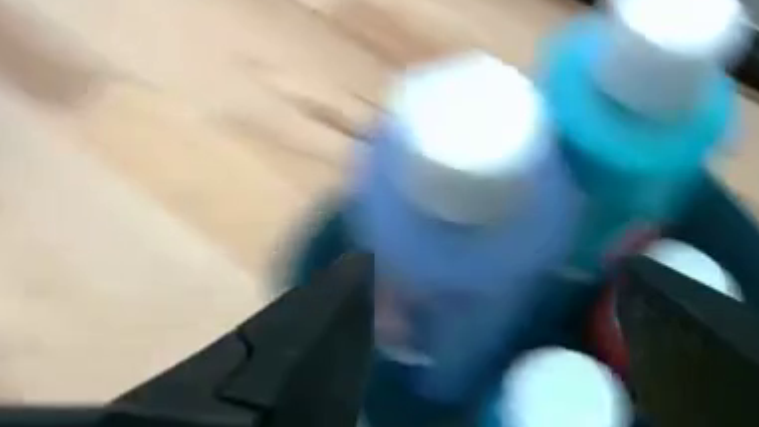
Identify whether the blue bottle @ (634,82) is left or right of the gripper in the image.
Right
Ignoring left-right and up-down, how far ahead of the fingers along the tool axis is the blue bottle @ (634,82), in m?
0.040 m
